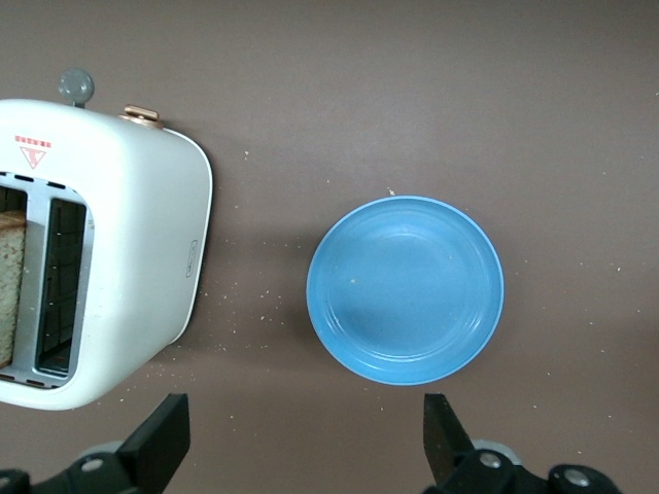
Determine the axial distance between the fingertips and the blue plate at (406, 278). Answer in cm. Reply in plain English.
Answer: The fingertips would come level with the blue plate at (406, 278) after a forward move of 25.9 centimeters.
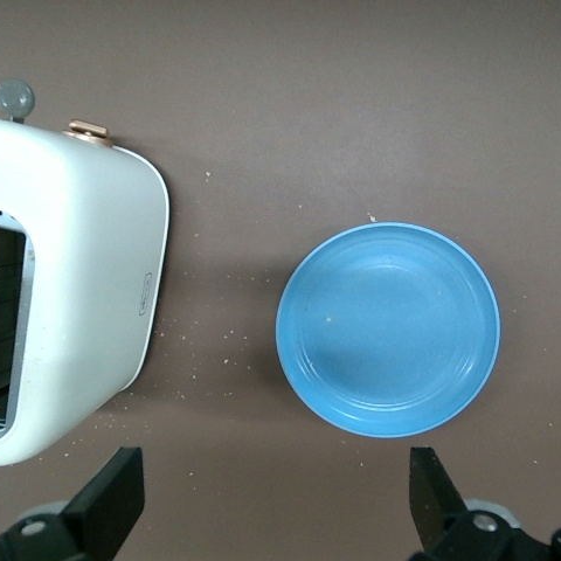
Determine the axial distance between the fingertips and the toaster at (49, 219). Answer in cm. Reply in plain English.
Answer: The fingertips would come level with the toaster at (49, 219) after a forward move of 10.9 centimeters.
